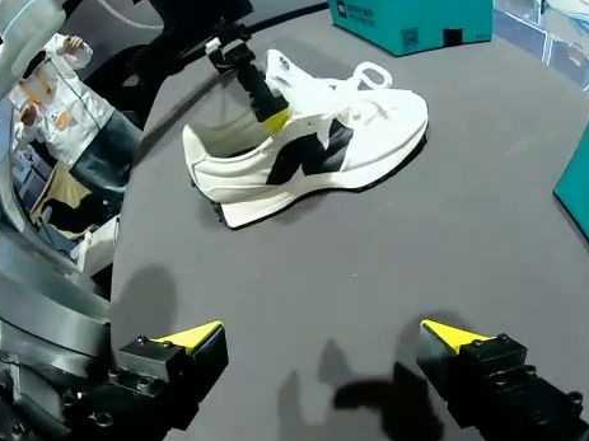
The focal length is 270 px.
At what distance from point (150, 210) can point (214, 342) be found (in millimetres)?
384

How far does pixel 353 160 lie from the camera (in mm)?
273

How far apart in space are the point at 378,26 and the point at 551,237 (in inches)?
20.10

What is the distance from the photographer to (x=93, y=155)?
958mm

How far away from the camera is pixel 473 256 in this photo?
0.213m

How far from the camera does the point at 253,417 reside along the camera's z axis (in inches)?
7.81

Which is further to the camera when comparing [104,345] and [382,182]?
[104,345]

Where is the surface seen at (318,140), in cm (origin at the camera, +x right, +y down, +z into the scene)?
(2.3, -7.9, 25.7)

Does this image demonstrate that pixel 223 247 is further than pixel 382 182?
Yes

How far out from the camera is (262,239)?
303mm

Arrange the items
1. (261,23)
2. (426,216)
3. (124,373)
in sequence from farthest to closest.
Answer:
(261,23) > (426,216) > (124,373)

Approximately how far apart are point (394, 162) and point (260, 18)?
2.581 metres

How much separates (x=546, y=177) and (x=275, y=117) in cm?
33.0

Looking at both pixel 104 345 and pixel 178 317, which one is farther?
pixel 104 345

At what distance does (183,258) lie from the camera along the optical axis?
0.328m

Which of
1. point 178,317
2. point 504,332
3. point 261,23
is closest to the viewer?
point 504,332

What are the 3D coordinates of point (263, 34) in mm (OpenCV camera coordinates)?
(-125, -667, 801)

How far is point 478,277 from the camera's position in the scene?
20.1cm

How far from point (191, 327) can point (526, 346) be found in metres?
0.339

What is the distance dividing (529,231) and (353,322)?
208mm

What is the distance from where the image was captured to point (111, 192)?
41.78 inches

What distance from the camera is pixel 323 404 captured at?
7.44 inches

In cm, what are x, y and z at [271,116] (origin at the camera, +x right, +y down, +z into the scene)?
(-2.4, -10.1, 24.8)
